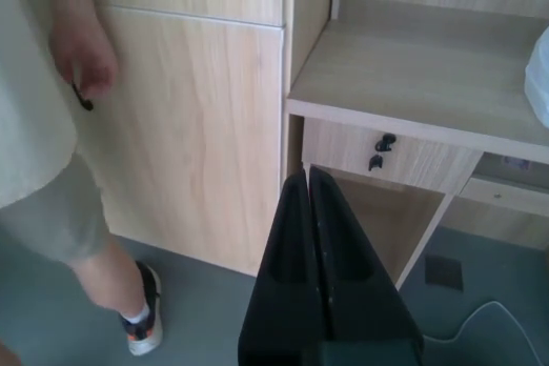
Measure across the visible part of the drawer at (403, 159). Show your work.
Real size ≈ 28.0 cm
Edges: (304, 140), (470, 173)
Size in pixels = √((470 - 304)² + (173 - 140)²) = 169 px
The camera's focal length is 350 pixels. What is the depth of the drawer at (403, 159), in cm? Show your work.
Depth = focal length × real size / size in pixels = 350 × 28.0 / 169 = 58.0 cm
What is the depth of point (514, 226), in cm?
114.8
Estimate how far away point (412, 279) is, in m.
1.10
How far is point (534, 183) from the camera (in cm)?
57.3
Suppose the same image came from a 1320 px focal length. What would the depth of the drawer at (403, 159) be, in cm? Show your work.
Depth = focal length × real size / size in pixels = 1320 × 28.0 / 169 = 218.7 cm
